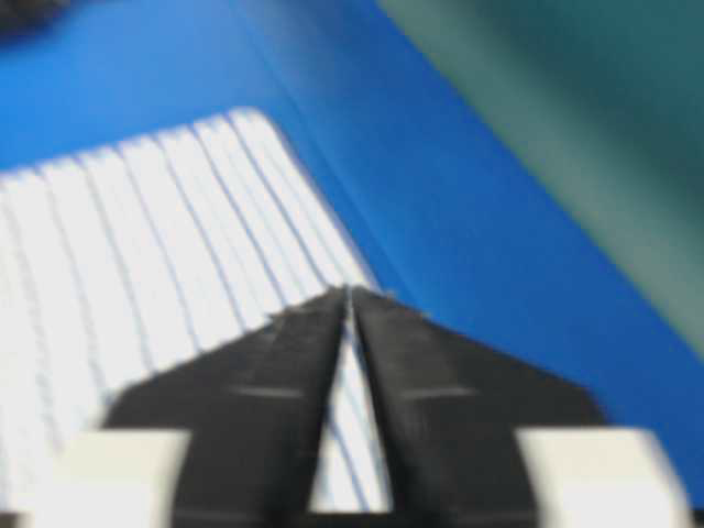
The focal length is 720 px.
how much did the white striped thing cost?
can't tell from the photo

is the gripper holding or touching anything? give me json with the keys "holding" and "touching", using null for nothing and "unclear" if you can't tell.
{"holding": null, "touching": "unclear"}

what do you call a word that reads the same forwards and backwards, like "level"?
it's called a palindrome.

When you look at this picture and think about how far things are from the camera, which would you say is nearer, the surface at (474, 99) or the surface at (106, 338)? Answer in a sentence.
The nearer one is the surface at (106, 338).

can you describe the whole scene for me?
a white, cloth-like item with thin dark stripes lies on a bright blue surface, with a green band running along the right side. two black gripper fingers with pale parts at their bases reach in from the bottom. the picture is quite blurry, and there's something dark at the top left that's hard to make out.

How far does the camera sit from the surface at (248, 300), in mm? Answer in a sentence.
That's 416 millimeters.

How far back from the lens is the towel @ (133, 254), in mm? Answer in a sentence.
I'd say 443 millimeters.

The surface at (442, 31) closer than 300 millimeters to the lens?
nope

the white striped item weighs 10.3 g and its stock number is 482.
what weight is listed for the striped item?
10.3 g

